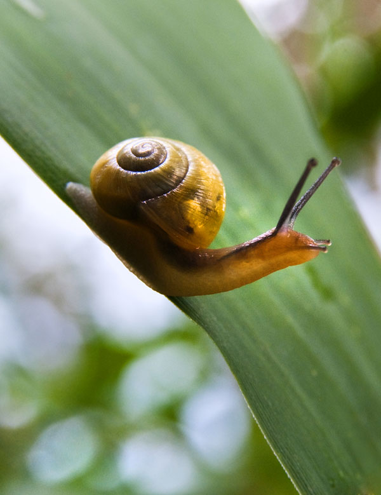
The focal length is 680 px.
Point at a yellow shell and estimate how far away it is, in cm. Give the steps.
Location: (161, 188)
Endpoints: (96, 161), (222, 215)
Apparent size = √((222 − 96)² + (215 − 161)²) = 137 px
Physical size ≈ 1.4 cm
Distance = focal length × physical size / apparent size = 680 × 1.4 / 137 = 6.9 cm
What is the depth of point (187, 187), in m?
0.07
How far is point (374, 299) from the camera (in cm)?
7.4
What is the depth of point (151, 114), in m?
0.07
